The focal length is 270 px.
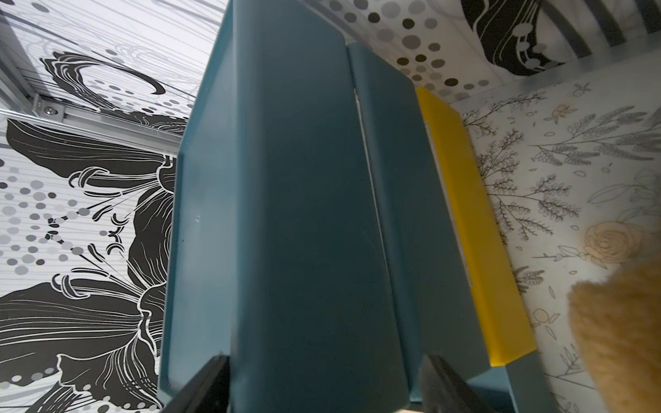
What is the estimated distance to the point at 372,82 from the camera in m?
0.18

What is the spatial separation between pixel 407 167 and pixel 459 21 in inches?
5.00

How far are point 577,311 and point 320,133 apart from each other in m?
0.14

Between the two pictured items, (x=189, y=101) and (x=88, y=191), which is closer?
(x=189, y=101)

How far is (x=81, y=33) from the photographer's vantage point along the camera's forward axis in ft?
0.92

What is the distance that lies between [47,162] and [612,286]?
0.70m

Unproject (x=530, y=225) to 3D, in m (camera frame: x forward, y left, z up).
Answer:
(0.218, -0.160, -0.015)

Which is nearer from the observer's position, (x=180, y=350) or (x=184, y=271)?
(x=180, y=350)

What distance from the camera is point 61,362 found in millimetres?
458

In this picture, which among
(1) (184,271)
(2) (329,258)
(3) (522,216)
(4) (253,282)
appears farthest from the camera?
(3) (522,216)

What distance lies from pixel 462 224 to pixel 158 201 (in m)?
0.58

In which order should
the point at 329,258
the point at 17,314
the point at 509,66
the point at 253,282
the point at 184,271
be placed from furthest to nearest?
the point at 17,314, the point at 509,66, the point at 184,271, the point at 329,258, the point at 253,282

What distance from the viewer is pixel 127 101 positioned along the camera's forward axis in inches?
16.59

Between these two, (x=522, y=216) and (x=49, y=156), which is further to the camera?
(x=49, y=156)

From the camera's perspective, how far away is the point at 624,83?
189 millimetres

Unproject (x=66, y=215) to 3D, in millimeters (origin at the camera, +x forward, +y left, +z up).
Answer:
(469, 468, -15)

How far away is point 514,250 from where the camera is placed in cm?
22.4

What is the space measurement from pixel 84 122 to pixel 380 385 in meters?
0.61

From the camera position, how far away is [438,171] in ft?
0.66

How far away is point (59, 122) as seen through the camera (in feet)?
1.46

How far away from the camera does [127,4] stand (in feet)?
0.79

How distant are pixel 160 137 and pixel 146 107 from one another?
0.360 ft

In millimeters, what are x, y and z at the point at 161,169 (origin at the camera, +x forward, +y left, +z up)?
(558, 351, 71)
